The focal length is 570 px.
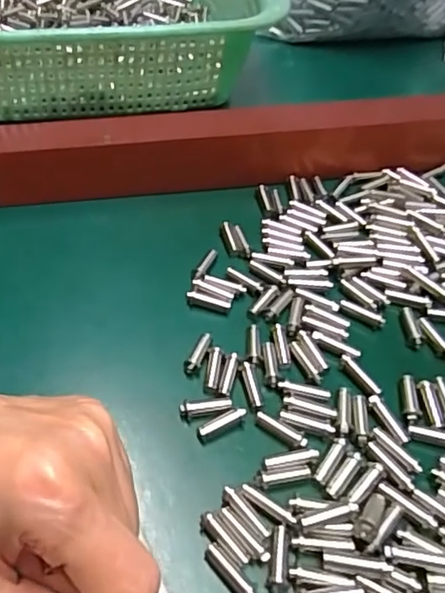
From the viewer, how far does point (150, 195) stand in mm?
329

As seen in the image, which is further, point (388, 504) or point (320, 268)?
point (320, 268)

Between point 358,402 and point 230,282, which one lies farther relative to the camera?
point 230,282

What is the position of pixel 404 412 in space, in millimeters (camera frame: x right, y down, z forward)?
(71, 45, 245)

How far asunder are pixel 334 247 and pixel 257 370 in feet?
0.296

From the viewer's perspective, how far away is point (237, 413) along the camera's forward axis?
0.770 feet

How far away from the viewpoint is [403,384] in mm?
254

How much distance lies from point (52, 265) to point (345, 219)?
0.162m

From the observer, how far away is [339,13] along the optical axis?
44.7 cm

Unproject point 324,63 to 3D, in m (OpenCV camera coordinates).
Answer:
(0.084, -0.197, 0.482)

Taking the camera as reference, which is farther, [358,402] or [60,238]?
[60,238]

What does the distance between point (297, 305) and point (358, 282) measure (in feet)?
0.117

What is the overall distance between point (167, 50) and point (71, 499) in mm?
274

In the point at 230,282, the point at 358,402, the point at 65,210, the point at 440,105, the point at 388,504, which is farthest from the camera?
the point at 440,105

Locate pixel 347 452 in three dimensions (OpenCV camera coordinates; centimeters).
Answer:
(4.6, 5.8, 23.0)

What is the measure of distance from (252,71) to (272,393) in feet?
1.107

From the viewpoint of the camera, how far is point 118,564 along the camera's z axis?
0.149 meters

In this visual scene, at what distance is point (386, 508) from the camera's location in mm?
219

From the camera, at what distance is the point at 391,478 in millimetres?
226

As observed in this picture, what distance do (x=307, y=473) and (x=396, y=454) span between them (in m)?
0.035

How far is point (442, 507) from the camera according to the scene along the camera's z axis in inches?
8.68

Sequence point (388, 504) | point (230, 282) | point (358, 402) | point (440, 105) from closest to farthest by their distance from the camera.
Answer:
1. point (388, 504)
2. point (358, 402)
3. point (230, 282)
4. point (440, 105)

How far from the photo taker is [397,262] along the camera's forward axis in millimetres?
301
